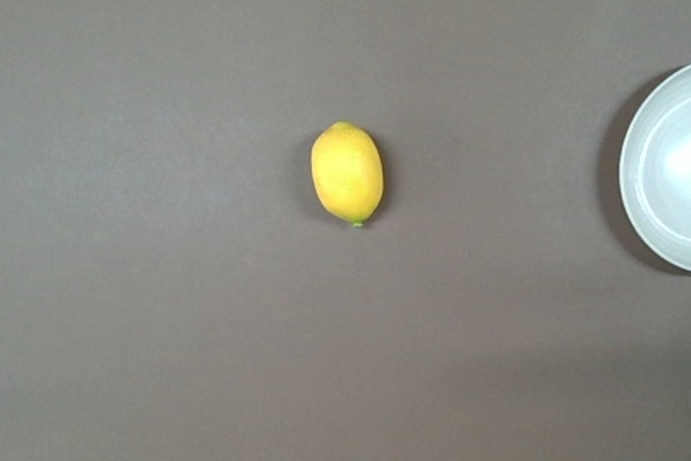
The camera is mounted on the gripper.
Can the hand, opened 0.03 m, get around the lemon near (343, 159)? No
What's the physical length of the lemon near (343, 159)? About 0.090 m
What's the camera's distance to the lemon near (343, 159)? About 0.527 m
